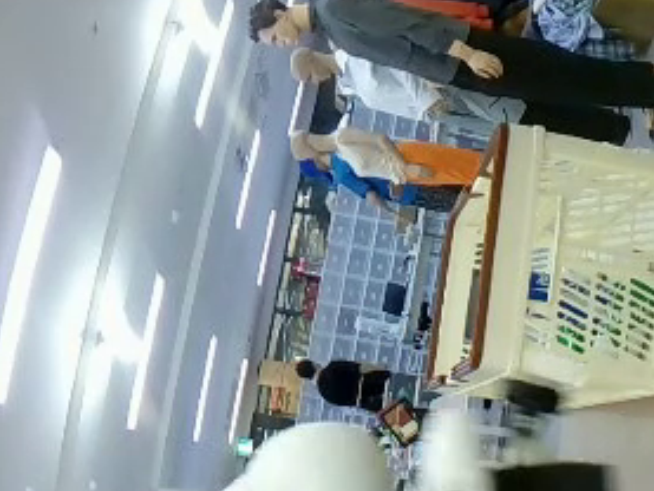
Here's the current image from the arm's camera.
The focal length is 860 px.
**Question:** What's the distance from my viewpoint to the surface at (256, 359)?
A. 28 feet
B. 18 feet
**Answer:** B

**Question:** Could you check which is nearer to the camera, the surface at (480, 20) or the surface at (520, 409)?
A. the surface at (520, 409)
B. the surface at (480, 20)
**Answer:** A

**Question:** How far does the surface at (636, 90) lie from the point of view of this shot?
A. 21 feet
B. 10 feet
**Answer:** B

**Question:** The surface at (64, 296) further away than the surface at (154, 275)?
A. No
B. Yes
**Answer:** A

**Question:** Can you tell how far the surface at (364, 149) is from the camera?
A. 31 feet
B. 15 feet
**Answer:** B

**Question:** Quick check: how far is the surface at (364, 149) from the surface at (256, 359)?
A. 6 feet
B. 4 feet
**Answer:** A

